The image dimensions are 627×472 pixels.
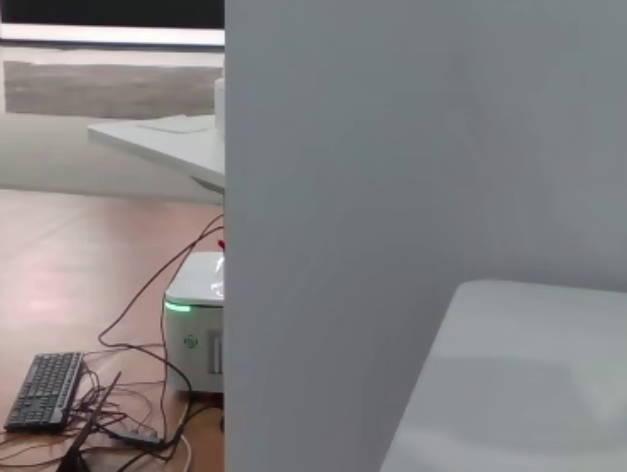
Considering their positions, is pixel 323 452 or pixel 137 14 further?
pixel 137 14

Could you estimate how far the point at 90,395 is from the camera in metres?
2.203

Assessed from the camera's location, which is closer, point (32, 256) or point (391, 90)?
point (391, 90)

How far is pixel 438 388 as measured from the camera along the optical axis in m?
0.541

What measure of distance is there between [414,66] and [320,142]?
0.086 metres

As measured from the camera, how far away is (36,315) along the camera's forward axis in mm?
2638

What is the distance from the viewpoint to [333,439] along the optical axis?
795 millimetres

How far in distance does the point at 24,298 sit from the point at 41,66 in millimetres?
2081

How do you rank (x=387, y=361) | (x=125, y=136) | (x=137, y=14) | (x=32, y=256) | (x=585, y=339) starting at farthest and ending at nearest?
1. (x=137, y=14)
2. (x=32, y=256)
3. (x=125, y=136)
4. (x=387, y=361)
5. (x=585, y=339)

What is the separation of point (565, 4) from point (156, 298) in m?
2.271

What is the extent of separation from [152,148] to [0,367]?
1172 millimetres

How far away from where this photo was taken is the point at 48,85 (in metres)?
4.387

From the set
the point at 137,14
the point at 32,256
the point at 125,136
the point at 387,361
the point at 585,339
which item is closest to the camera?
the point at 585,339

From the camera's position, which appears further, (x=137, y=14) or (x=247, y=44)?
(x=137, y=14)

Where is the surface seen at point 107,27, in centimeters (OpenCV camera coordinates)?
(-88.1, -89.0, 433.6)

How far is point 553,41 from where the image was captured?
2.214 feet

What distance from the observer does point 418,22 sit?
27.12 inches

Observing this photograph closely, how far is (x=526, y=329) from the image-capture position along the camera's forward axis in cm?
62.8

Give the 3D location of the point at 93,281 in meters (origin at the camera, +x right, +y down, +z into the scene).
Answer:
(-0.631, 0.132, 2.913)

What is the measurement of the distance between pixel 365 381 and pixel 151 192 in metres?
3.223

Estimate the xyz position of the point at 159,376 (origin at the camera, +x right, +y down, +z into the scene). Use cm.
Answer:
(-34.6, 31.6, 228.8)

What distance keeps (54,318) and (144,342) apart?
0.958 feet

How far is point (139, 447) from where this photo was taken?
1979 millimetres
